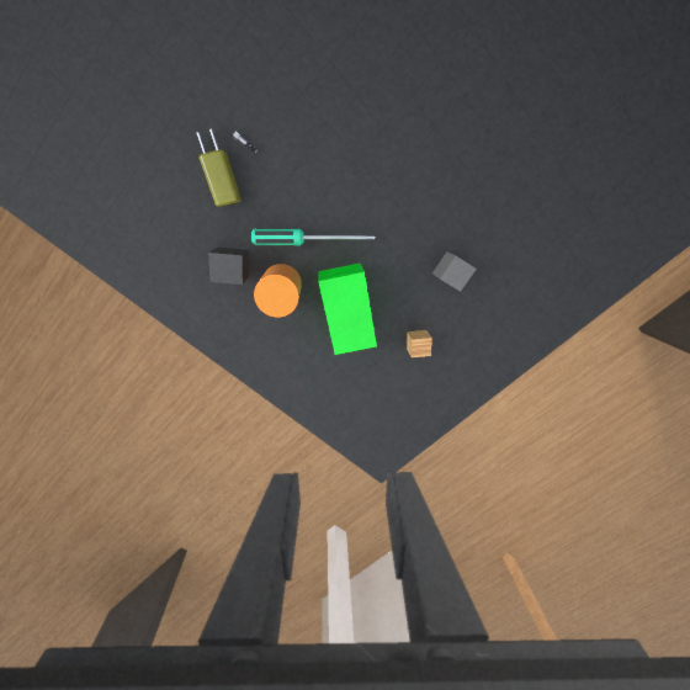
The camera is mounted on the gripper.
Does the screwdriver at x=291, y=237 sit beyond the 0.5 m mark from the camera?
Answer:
no
